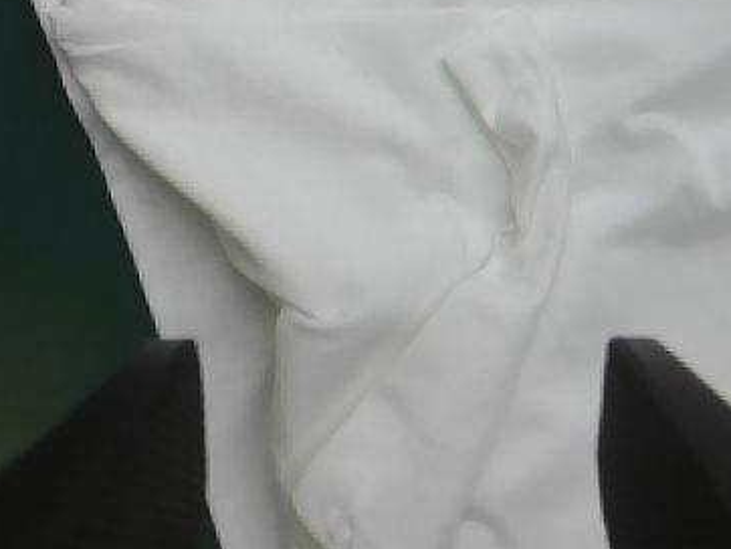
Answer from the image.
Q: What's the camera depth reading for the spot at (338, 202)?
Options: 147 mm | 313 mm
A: 313 mm
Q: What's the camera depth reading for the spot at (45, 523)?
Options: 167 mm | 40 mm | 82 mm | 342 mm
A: 82 mm
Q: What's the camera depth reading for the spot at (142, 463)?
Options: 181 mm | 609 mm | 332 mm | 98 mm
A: 98 mm
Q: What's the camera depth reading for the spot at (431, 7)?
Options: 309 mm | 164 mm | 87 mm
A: 309 mm
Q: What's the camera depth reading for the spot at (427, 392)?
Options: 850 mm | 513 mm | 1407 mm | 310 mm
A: 310 mm
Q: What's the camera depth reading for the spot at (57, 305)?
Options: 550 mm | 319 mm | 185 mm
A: 319 mm
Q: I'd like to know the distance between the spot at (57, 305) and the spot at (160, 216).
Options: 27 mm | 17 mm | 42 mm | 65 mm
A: 42 mm
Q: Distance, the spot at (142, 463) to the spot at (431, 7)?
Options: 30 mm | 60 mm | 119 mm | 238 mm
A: 238 mm
